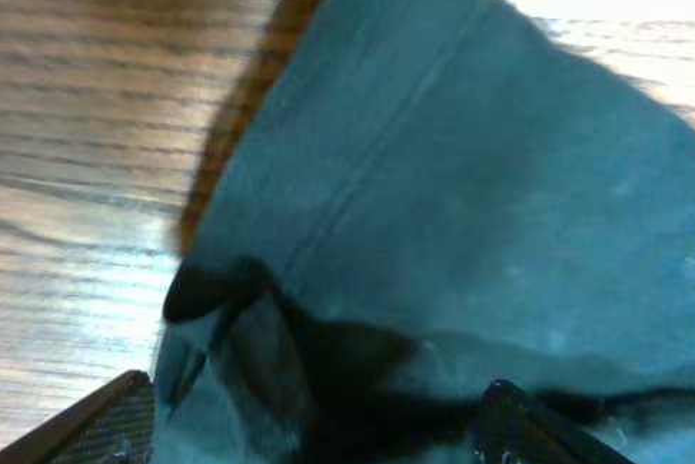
Q1. Distance from the jaw tips to the cloth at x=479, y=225 along the approach axis?
A1. 1.5 in ahead.

Q2. Across and up/down, how far is the cloth from where the TCP is pointing?
A2. Adjust 1.6 in to the right and 0.8 in up.

